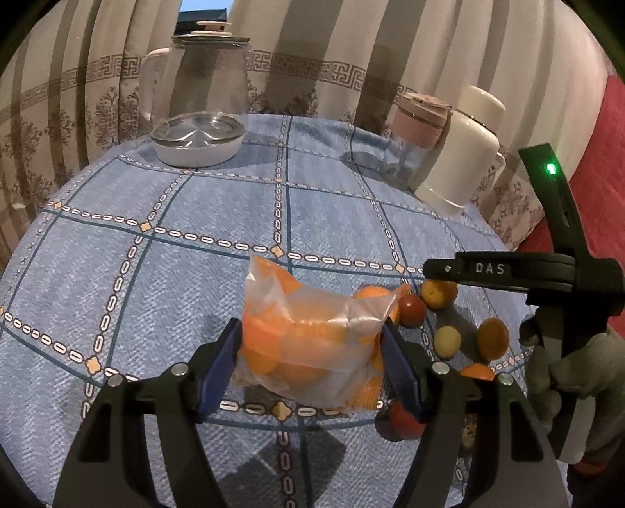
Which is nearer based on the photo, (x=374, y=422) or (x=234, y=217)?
(x=374, y=422)

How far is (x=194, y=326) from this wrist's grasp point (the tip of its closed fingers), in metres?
0.08

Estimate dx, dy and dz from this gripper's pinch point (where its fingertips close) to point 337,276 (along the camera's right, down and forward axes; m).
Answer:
(0.024, -0.019, 0.080)

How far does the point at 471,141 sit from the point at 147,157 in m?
0.50

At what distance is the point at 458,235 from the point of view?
326 millimetres

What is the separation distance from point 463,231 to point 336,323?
365 millimetres

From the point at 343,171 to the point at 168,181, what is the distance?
264 millimetres

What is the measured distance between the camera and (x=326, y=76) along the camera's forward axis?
1.240 feet

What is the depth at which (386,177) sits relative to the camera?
0.41 m

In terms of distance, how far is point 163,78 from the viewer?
0.710 ft

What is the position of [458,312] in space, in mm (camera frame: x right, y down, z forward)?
(158, 58, 216)

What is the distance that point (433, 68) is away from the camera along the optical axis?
14.00 inches

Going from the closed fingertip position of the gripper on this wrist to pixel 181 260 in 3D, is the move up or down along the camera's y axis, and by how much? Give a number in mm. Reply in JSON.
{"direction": "up", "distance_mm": 32}

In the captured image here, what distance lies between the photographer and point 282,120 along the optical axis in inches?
15.56

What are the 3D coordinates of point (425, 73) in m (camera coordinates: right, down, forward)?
(0.254, -0.403, 0.364)

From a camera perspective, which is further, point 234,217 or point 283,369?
point 234,217

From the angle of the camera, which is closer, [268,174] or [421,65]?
[268,174]

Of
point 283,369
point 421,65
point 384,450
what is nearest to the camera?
point 283,369

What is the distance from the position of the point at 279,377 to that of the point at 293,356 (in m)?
0.01

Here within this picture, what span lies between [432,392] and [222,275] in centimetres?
16.0

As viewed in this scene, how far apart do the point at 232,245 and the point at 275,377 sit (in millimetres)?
138

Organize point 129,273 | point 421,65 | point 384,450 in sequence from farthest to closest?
point 421,65, point 129,273, point 384,450

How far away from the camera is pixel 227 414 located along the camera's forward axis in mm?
111

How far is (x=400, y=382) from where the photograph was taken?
0.07 metres

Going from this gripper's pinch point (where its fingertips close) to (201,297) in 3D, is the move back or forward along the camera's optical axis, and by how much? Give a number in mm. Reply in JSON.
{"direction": "forward", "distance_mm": 29}

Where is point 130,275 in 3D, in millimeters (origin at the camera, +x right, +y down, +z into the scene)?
(-137, 14, 146)

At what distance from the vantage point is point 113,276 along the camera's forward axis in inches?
5.48
